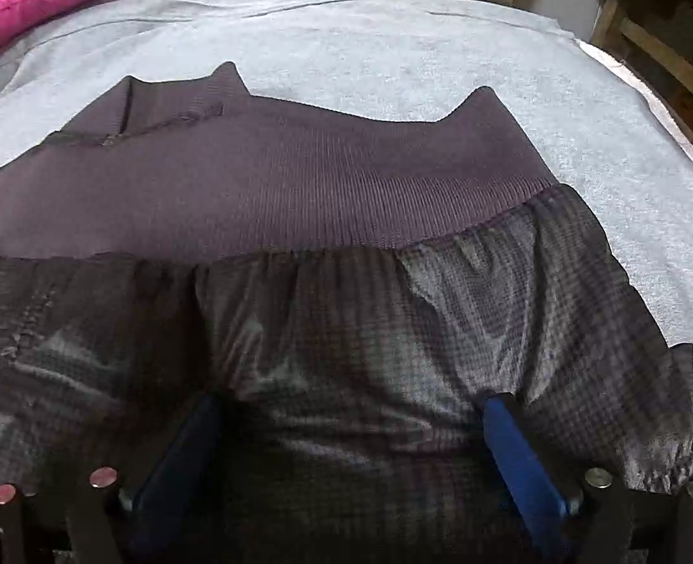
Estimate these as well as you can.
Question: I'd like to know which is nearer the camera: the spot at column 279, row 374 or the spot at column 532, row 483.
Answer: spot at column 532, row 483

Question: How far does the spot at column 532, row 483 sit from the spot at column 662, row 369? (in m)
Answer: 0.062

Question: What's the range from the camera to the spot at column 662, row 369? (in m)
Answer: 0.089

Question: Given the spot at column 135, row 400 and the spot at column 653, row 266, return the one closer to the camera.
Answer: spot at column 135, row 400

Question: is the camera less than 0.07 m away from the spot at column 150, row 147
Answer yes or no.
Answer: no

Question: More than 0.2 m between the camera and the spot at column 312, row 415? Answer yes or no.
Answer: no

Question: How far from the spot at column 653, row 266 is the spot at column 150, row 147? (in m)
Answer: 0.281

